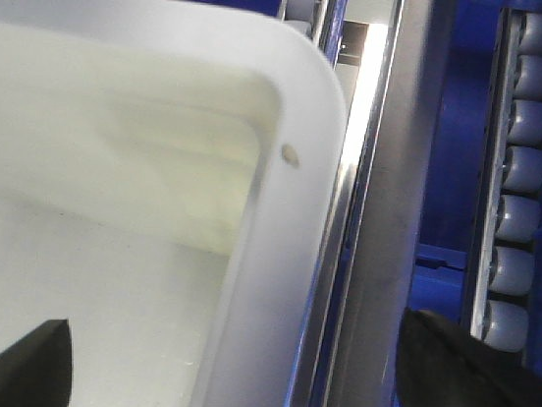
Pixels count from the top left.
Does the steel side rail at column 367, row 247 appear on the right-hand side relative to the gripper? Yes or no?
yes
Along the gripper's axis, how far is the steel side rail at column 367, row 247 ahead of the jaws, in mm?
156 millimeters
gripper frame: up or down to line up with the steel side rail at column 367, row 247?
down
